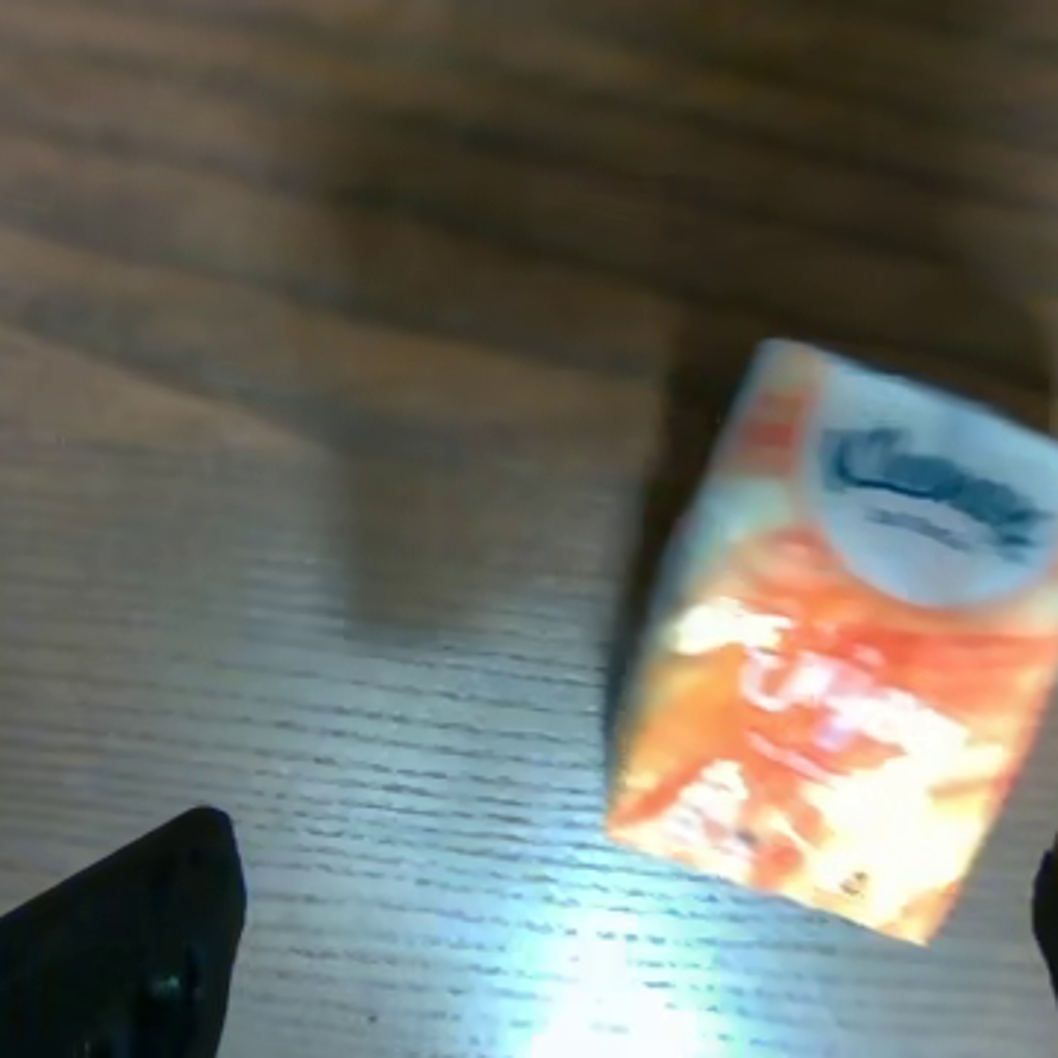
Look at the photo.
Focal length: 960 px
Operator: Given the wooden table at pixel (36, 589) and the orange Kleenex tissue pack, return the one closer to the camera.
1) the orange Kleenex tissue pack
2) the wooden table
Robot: 1
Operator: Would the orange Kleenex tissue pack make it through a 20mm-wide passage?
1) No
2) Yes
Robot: 1
